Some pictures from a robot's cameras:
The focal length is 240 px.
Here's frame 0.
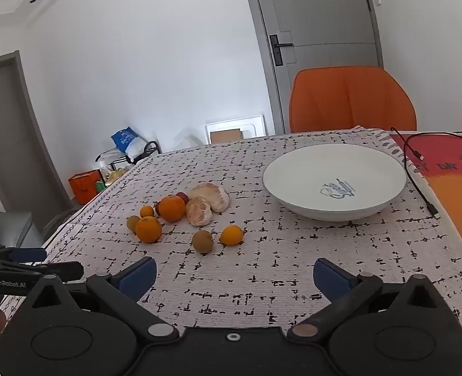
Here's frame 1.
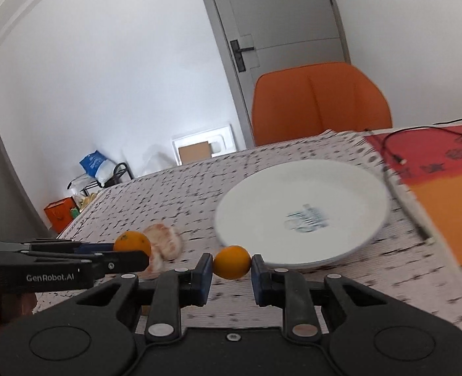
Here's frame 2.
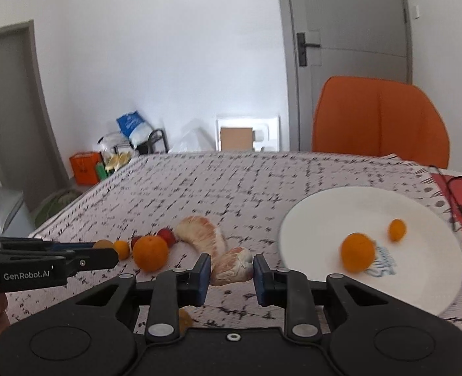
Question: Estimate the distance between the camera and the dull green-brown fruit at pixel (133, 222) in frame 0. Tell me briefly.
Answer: It's about 0.358 metres away.

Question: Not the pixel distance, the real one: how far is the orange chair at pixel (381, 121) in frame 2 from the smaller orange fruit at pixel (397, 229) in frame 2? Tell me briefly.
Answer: Roughly 0.566 metres in a straight line.

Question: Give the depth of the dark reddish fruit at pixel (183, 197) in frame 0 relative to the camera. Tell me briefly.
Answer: Approximately 0.394 metres.

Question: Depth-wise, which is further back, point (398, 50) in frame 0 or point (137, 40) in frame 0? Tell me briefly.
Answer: It's point (137, 40) in frame 0.

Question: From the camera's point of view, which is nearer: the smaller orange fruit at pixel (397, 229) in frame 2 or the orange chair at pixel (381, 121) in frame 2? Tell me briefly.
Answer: The smaller orange fruit is nearer.

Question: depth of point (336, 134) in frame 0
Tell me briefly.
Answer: Its depth is about 0.544 metres.

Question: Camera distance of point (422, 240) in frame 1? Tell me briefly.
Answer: I'd say 0.198 metres.

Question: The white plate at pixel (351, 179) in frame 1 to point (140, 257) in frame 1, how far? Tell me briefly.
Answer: That's roughly 0.268 metres.

